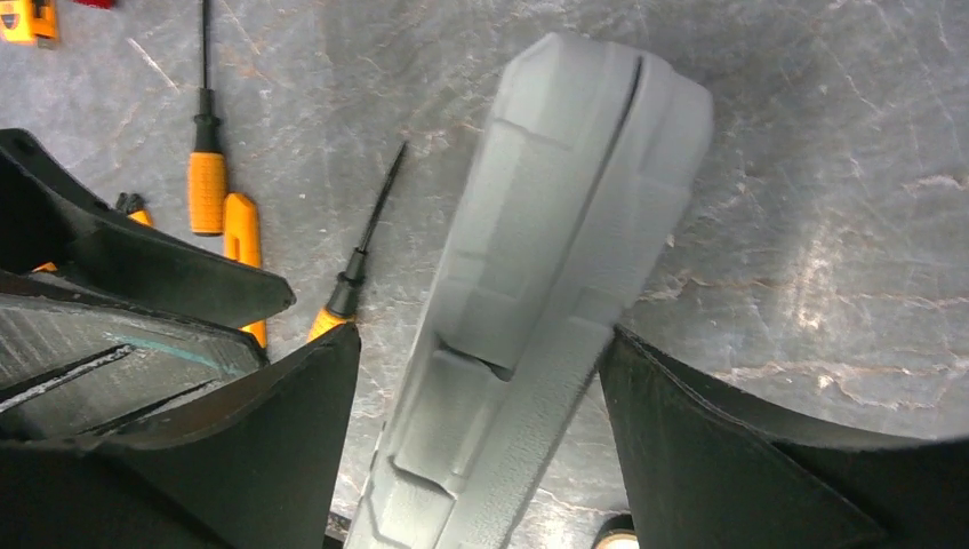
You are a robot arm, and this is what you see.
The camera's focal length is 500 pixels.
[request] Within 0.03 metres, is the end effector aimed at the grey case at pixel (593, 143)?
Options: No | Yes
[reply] No
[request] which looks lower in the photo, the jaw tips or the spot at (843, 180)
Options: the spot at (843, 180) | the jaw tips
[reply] the jaw tips
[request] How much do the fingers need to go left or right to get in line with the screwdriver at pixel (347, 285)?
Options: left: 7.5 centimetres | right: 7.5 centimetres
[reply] left: 7.5 centimetres
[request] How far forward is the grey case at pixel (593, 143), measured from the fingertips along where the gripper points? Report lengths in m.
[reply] 0.017 metres
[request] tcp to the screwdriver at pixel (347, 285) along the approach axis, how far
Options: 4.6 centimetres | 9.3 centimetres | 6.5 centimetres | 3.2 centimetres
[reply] 9.3 centimetres
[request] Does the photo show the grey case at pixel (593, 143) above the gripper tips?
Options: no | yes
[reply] yes
